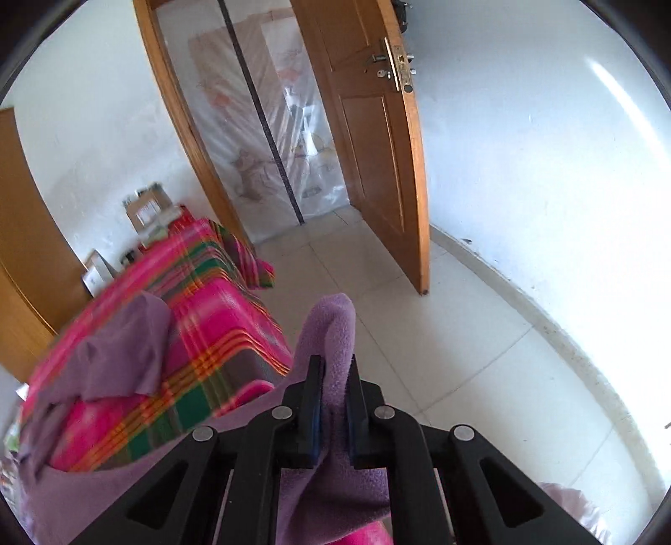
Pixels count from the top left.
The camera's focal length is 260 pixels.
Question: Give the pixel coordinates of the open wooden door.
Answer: 378,146

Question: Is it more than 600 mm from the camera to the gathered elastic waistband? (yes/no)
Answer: no gathered elastic waistband in view

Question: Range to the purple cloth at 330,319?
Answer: 117 mm

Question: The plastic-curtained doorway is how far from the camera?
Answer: 1316 mm

